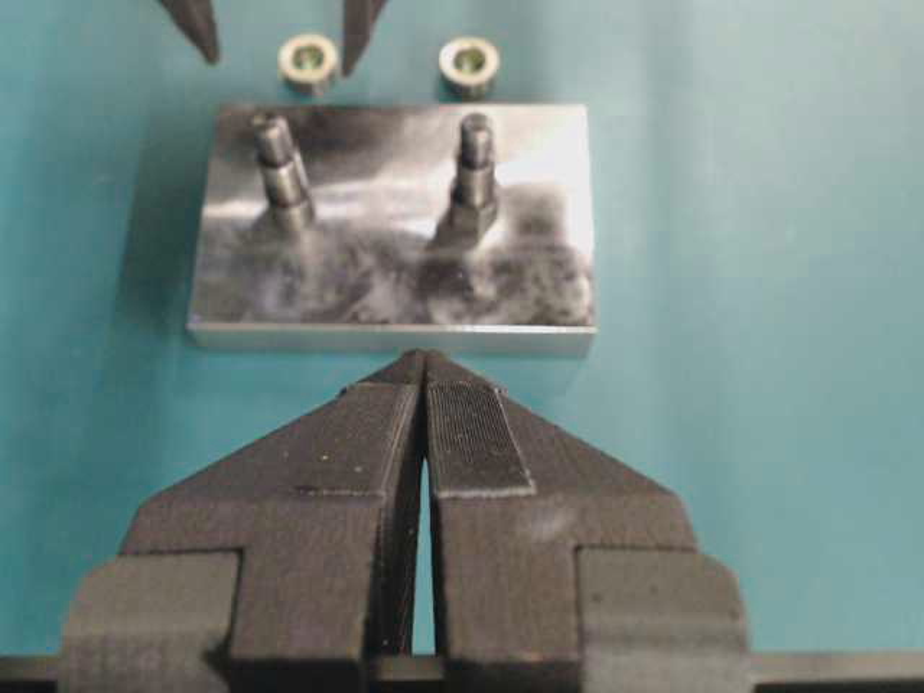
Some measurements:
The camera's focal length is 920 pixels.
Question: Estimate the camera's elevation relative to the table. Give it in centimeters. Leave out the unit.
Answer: 32.2

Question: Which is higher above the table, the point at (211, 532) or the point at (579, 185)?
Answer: point at (211, 532)

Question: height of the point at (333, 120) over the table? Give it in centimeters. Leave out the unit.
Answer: 2.4

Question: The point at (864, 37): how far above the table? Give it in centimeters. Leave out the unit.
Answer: 0.0

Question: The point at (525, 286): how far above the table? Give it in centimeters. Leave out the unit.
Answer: 2.3

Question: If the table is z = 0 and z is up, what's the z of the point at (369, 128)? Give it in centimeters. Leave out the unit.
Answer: 2.3

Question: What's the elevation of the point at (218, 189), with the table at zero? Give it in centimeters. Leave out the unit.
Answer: 2.3

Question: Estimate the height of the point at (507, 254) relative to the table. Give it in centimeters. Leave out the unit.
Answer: 2.3

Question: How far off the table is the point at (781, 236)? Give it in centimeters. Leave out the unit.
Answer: 0.0

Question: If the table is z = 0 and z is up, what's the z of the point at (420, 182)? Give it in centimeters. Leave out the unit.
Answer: 2.3

